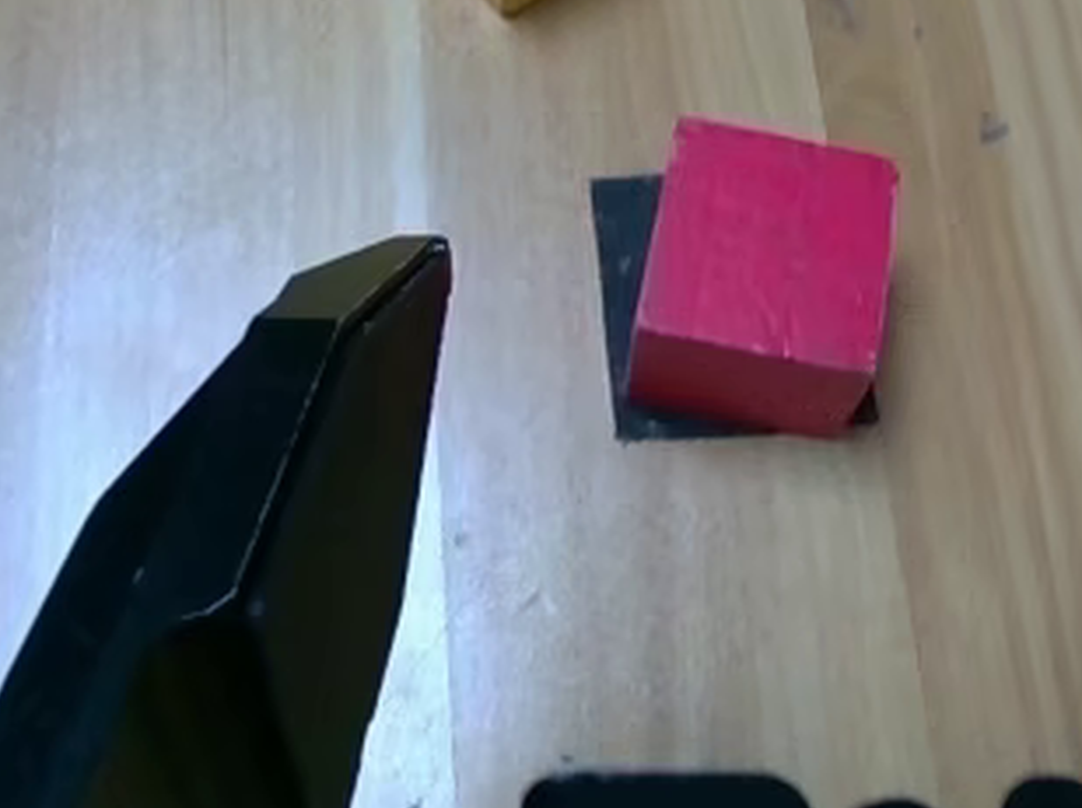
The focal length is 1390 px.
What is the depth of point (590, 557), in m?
0.252
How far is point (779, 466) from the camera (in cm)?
26.3
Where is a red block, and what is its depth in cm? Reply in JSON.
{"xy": [779, 225], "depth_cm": 24.2}
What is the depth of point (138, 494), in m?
0.085
